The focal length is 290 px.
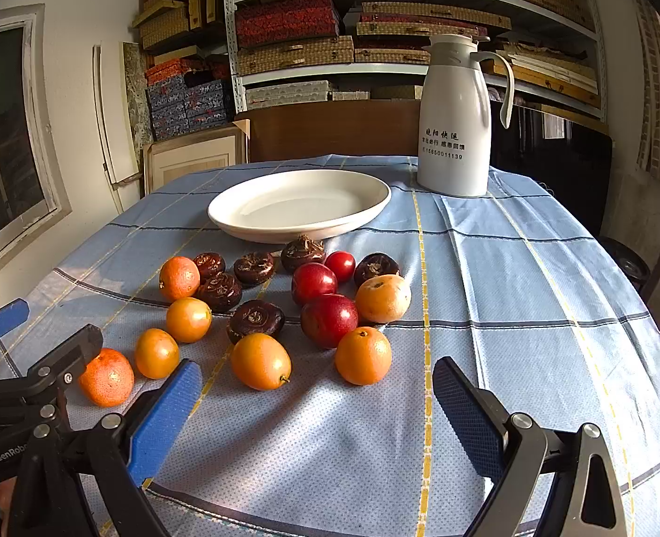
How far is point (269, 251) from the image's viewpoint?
0.337 meters

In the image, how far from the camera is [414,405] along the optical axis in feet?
0.535

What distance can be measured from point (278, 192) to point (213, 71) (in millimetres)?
1368

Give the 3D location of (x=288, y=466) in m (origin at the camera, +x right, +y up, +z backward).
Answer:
(-0.022, -0.109, -0.132)

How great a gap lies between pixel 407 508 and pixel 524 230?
0.390 m

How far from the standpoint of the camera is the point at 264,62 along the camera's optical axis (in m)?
1.055

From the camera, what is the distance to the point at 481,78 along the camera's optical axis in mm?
369

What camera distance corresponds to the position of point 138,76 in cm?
111.1

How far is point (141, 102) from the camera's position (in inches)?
47.65

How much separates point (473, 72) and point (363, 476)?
553mm

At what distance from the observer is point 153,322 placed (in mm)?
239

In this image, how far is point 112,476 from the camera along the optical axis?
0.038 meters

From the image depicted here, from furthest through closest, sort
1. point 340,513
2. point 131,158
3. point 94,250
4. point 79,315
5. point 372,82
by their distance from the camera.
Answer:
point 131,158 > point 372,82 > point 94,250 > point 79,315 > point 340,513

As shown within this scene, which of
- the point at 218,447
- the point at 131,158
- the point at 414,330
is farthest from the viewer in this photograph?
the point at 131,158

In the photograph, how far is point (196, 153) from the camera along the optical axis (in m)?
1.255

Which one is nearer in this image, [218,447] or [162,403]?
[162,403]

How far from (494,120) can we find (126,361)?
1380mm

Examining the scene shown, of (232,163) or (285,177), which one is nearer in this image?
(285,177)

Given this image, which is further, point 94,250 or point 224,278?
point 94,250

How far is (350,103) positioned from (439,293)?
115.1 cm

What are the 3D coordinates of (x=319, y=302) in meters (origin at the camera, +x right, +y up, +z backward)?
(-0.008, -0.024, -0.203)

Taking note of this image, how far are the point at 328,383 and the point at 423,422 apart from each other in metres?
0.067

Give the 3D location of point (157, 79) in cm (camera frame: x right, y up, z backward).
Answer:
(-97.9, 111.5, -118.1)
